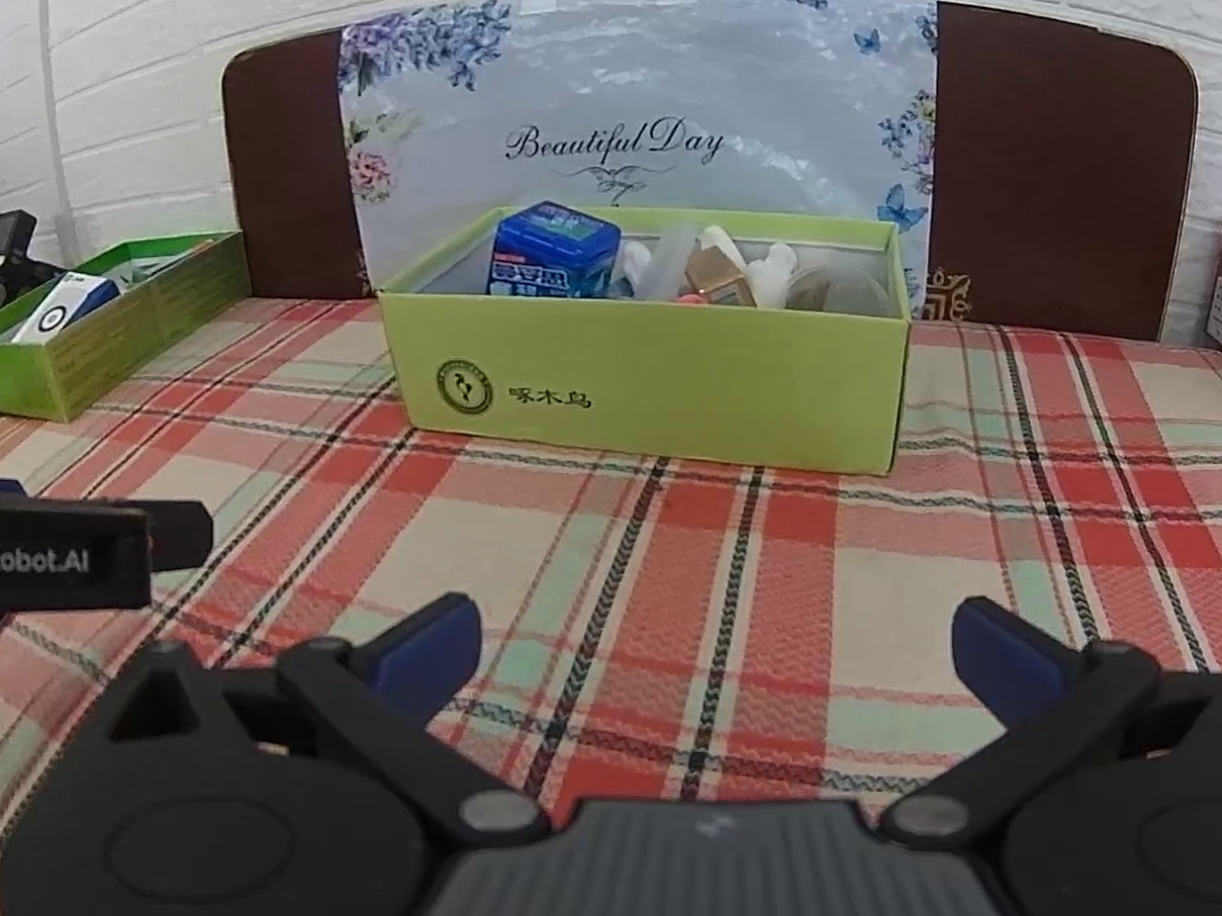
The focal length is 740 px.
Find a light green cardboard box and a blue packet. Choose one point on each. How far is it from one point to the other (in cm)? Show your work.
Light green cardboard box: at (649, 399), depth ≈ 36.2 cm
Blue packet: at (555, 255), depth ≈ 35.4 cm
Offset across the image ≈ 8.6 cm
Depth offset = 36.2 − 35.4 = 0.8 cm
Straight-line distance = √(offset across the image² + depth offset²) = √(8.6² + 0.8²) = 8.6 cm
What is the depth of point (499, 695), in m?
0.24
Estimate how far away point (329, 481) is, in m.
0.36
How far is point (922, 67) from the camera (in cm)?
46.0
